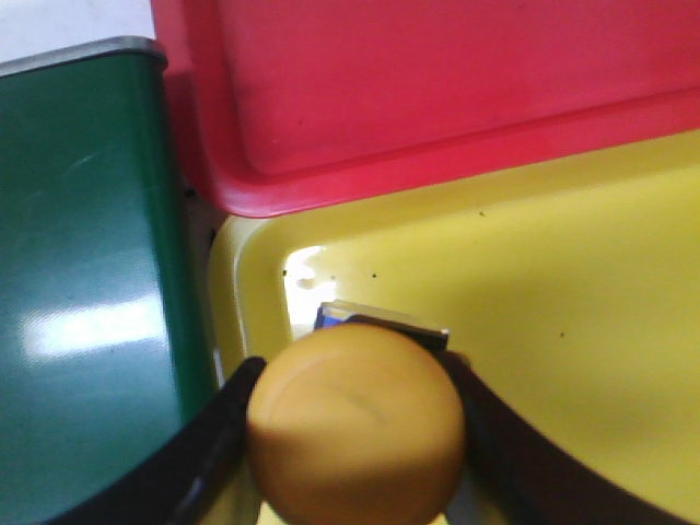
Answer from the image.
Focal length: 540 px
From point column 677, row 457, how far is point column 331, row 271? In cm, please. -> 17.1 cm
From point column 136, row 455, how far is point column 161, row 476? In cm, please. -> 12.1 cm
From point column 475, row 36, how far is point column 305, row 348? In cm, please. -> 21.1 cm
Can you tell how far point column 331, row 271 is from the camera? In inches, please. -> 9.7 in
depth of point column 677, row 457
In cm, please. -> 23.6 cm
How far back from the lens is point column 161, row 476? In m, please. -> 0.072 m
